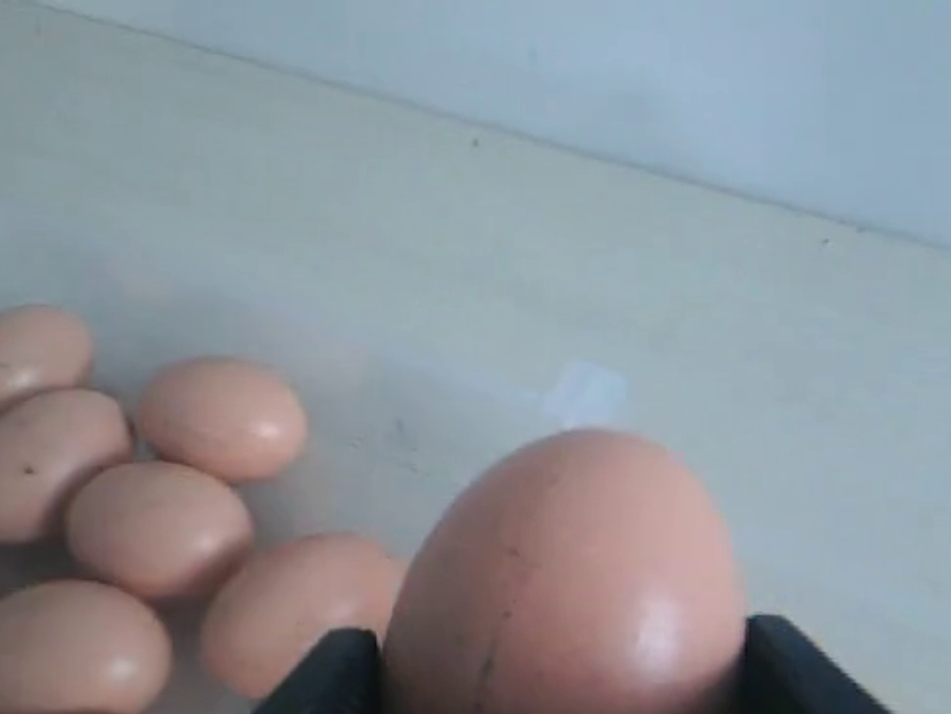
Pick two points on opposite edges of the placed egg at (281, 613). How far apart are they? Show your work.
True span: about 6.1 cm
Endpoints: (201, 655), (393, 557)
Apparent span = sqrt((393 - 201)^2 + (655 - 557)^2) = 216 px
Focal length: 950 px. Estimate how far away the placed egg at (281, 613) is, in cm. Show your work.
Distance = focal length * true span / apparent span = 950 * 6.1 / 216 = 26.8 cm
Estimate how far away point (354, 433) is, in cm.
34.7
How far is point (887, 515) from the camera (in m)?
0.331
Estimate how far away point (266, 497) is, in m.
0.333
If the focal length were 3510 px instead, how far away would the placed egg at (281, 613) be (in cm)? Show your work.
Distance = focal length * true span / apparent span = 3510 * 6.1 / 216 = 99.1 cm
